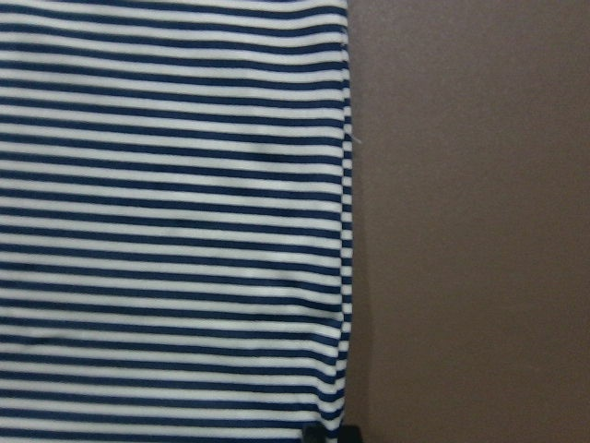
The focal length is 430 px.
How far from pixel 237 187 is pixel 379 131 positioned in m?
0.057

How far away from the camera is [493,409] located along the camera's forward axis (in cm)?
15.9

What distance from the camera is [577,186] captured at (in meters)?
0.163

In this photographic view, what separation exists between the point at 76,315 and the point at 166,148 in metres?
0.068

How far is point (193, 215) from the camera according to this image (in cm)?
15.7

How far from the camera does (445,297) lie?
6.26 inches

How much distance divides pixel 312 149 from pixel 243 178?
0.027 metres

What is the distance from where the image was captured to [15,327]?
5.97 inches

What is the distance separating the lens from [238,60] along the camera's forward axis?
0.521 ft

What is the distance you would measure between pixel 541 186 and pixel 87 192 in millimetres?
170

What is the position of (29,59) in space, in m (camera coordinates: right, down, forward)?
(-0.097, -0.058, 0.154)

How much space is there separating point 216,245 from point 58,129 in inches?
2.79

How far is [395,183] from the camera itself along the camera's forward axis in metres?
0.158

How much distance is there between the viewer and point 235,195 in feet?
0.520

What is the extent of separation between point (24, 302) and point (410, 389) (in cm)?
14.4

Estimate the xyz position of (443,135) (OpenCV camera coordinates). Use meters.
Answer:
(0.055, -0.032, 0.159)

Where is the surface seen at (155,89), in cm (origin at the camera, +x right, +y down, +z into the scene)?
(-5.2, -4.8, 15.7)

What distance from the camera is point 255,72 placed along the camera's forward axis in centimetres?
15.9
